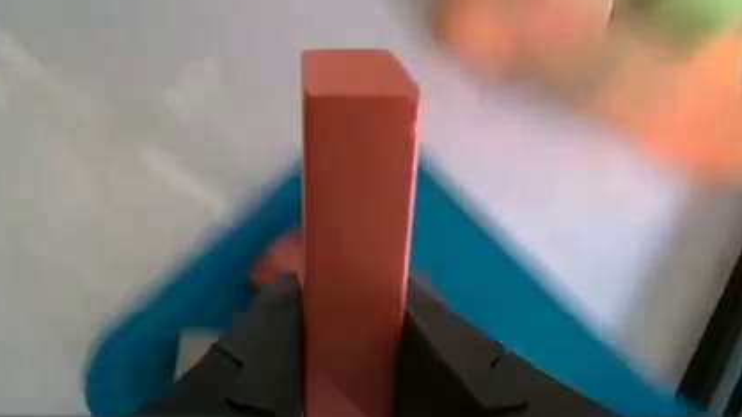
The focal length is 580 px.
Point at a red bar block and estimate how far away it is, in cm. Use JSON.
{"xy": [363, 91], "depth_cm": 7.4}
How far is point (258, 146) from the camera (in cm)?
25.8
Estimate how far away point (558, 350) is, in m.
0.200
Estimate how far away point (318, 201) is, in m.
0.077
